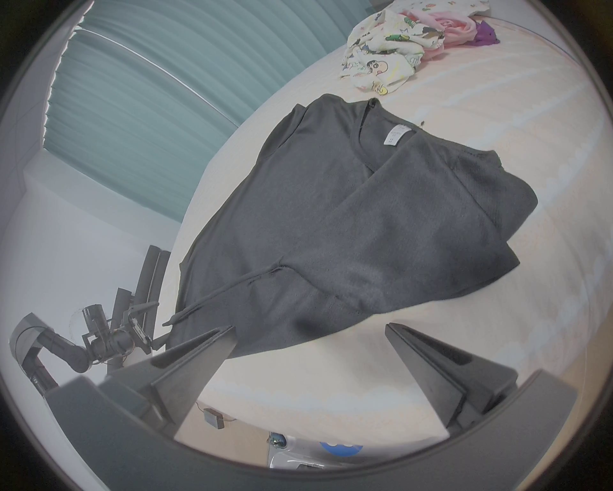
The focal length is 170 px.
closest to cam between the point at [229, 152] and the point at [232, 167]?
Answer:
That's the point at [232, 167].
Tell me how far into the scene the point at [235, 167] sits, measured from the camera. Roughly is fine.
Answer:
Around 18 inches.
Of the point at [358, 389] and the point at [289, 200], which has the smaller depth?
Answer:
The point at [358, 389] is closest.
